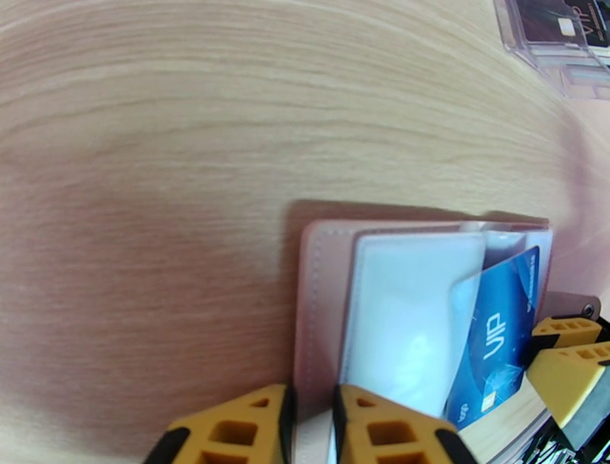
- real distance pixel [153, 391] to pixel [536, 197]: 7.4 inches
- depth at pixel [476, 106]: 4.2 inches
- Euclidean pixel [476, 106]–pixel [152, 292]: 5.1 inches
